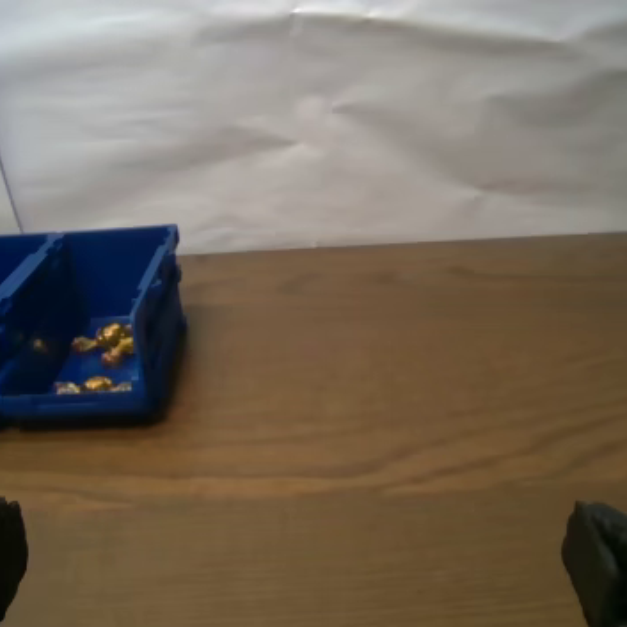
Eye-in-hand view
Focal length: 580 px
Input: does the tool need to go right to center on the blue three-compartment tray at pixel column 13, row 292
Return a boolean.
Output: false
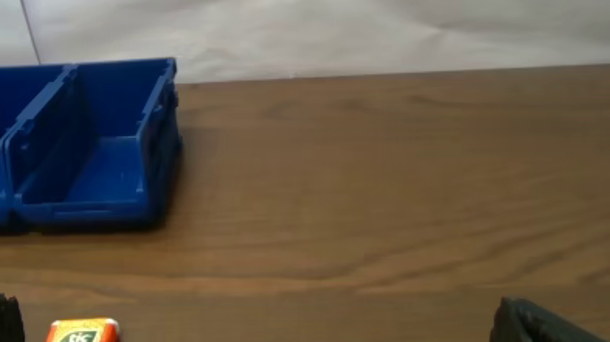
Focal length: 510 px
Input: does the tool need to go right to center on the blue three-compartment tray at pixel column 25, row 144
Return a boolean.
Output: false
